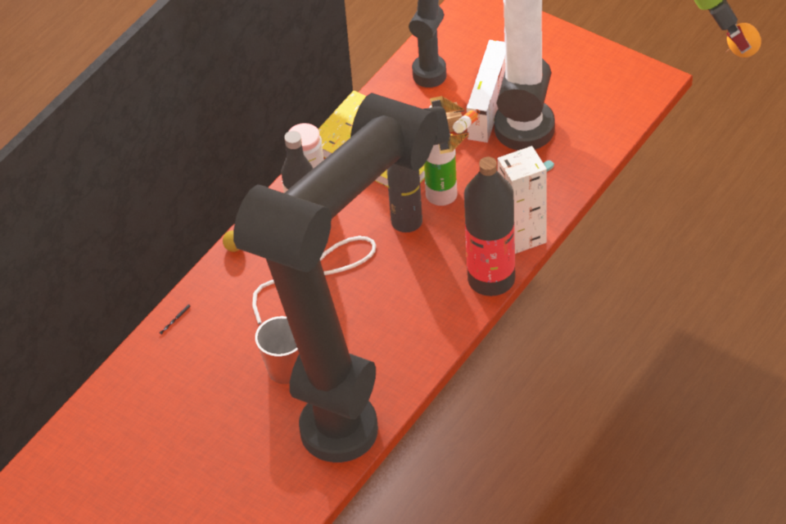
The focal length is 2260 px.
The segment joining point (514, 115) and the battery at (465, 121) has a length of one foot.
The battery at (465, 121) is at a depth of thirteen feet.
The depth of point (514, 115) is fourteen feet.
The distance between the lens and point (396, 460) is sixteen feet.
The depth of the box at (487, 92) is fourteen feet.
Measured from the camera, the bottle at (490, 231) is thirteen feet away.
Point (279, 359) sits thirteen feet from the camera.
